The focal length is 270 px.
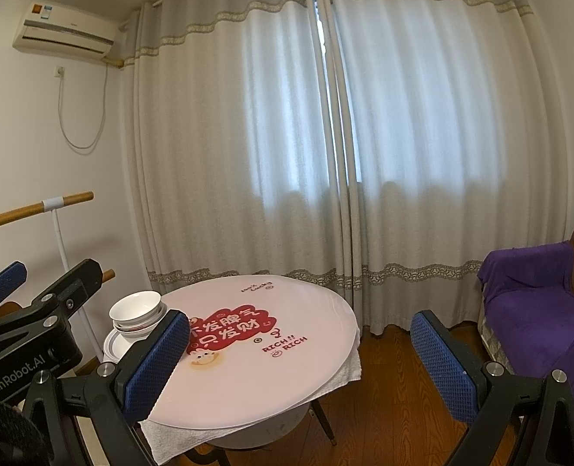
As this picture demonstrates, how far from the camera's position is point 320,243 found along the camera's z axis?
1.386 m

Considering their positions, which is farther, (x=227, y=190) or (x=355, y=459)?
(x=227, y=190)

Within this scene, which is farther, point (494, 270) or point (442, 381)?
point (494, 270)

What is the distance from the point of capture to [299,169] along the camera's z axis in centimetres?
129.2

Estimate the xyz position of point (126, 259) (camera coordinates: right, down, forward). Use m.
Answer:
(-1.257, 0.202, 1.838)

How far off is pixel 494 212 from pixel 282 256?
3.785 feet

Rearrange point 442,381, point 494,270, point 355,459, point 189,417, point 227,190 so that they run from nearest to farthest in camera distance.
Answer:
point 442,381 → point 189,417 → point 355,459 → point 494,270 → point 227,190

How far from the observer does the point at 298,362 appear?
1.493 feet

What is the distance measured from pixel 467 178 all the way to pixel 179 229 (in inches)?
65.68

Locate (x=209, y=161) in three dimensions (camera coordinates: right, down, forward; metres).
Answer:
(-0.446, -0.413, 1.475)

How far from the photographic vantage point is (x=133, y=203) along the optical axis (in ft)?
5.953

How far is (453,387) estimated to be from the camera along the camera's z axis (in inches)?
2.51

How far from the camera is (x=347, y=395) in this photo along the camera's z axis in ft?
3.637

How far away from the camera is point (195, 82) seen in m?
1.390

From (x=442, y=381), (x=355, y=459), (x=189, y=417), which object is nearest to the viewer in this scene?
(x=442, y=381)

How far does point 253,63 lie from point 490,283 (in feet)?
5.486

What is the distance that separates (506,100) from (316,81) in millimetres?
989

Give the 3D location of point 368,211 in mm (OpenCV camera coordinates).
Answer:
(390, -103, 1248)

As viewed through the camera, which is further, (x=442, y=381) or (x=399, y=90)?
(x=399, y=90)

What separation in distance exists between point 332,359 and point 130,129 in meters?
2.002

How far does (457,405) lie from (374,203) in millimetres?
1233

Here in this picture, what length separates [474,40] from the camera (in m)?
0.845

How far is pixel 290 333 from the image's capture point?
1.815 feet
